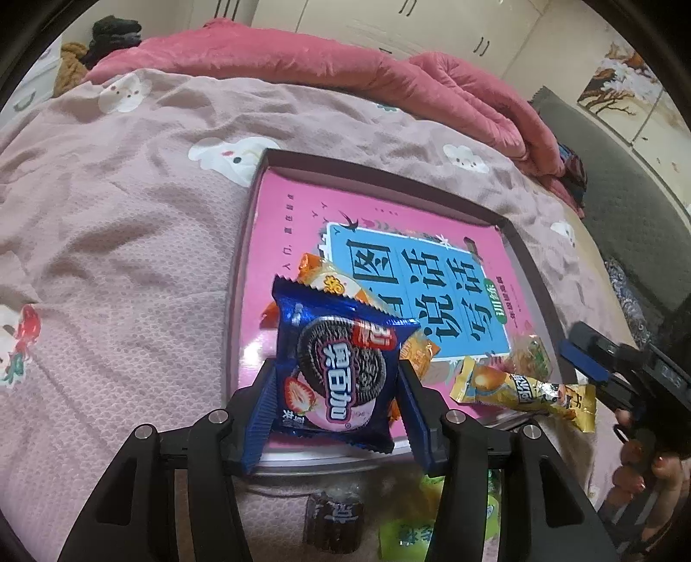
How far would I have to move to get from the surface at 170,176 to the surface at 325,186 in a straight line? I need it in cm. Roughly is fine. It's about 14cm.
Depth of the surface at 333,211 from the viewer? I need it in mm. 216mm or so.
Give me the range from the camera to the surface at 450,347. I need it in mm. Approximately 183mm.
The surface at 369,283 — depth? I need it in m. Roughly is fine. Roughly 0.19m.
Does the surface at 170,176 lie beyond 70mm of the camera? yes
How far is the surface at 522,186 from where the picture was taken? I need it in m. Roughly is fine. Maybe 0.49m.
